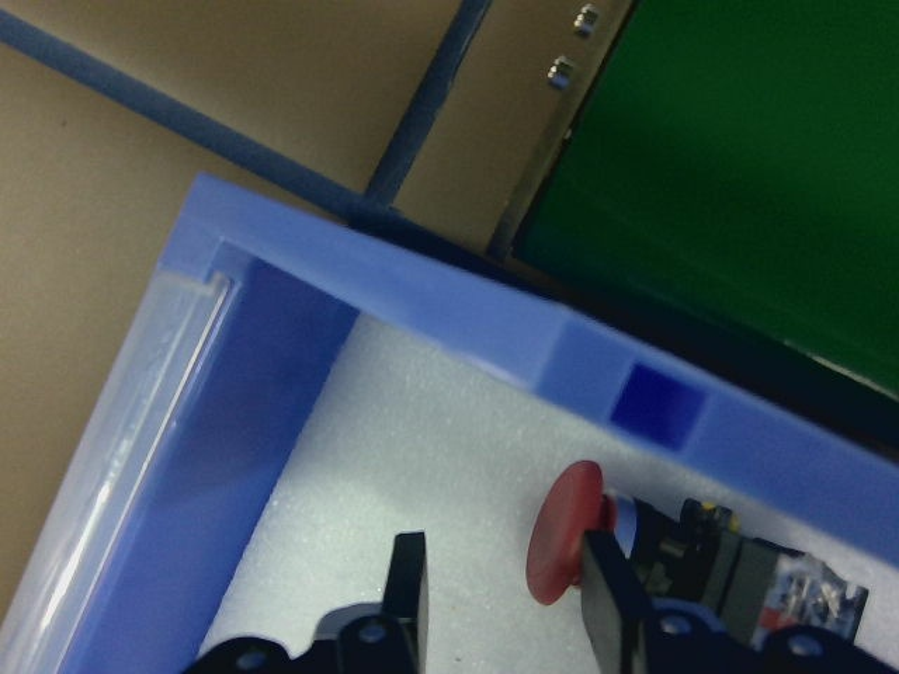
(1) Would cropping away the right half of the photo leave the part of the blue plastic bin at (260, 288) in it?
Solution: Yes.
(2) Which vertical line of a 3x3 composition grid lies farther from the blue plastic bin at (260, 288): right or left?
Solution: Right.
